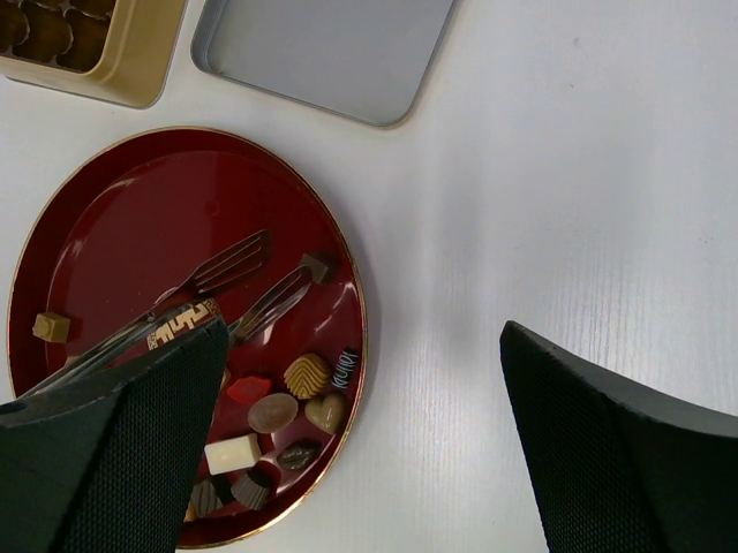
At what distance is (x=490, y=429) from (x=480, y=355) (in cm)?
4.8

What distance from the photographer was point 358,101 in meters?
0.321

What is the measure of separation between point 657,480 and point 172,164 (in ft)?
1.213

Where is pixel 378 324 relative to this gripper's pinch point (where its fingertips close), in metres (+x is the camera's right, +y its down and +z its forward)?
(0.008, 0.015, 0.162)

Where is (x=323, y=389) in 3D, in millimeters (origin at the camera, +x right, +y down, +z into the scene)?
(-32, 78, 310)

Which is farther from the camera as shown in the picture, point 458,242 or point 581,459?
point 458,242

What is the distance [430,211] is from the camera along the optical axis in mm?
306

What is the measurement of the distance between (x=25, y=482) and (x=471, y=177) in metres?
0.279

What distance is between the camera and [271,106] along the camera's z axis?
0.339 meters

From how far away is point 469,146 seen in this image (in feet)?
0.986

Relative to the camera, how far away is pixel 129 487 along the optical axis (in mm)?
90

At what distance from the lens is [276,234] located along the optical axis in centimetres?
32.9

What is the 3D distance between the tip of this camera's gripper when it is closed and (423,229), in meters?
0.169

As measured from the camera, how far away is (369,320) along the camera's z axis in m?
0.313

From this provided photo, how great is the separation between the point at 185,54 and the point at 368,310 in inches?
10.03

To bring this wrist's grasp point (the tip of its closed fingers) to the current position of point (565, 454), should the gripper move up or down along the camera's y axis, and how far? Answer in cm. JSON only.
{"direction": "down", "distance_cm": 2.2}

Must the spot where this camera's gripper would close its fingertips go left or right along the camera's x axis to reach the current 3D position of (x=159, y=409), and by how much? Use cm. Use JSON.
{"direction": "left", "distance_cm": 4.5}

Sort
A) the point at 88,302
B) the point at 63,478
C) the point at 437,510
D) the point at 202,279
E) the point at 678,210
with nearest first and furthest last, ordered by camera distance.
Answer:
the point at 63,478 → the point at 678,210 → the point at 437,510 → the point at 202,279 → the point at 88,302

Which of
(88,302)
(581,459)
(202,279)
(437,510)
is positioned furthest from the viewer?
(88,302)

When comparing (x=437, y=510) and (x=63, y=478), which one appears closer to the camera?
(x=63, y=478)

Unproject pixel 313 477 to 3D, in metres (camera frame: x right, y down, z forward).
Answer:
(-0.038, 0.133, 0.297)

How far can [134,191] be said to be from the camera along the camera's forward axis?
0.364m

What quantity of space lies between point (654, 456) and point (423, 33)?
0.311 meters

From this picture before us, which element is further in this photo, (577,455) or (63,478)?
(577,455)

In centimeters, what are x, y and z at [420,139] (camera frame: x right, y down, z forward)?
(3.4, -9.3, 30.9)

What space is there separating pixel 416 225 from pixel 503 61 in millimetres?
122

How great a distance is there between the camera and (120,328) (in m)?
0.346
